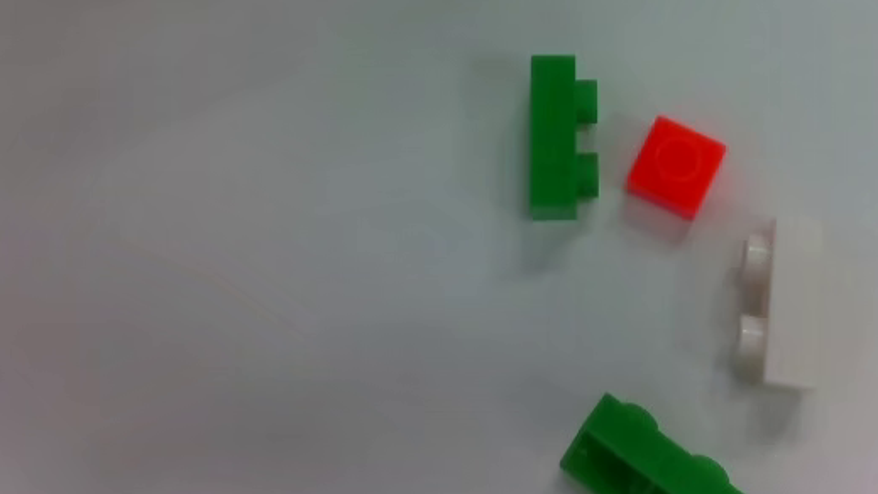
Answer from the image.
Input: What's the camera depth reading for the red square near (674, 171) (mm)?
Output: about 207 mm
Input: Would a 30 mm slot accommodate the red square near (674, 171) widthwise? (Y/N)
Output: Y
